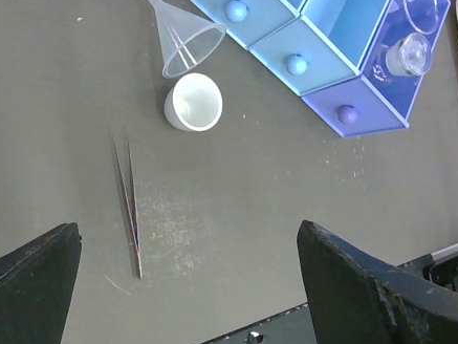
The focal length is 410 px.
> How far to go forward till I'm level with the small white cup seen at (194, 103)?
192 mm
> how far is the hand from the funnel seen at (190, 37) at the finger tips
213 mm
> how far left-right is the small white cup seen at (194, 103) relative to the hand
Right: 5 mm
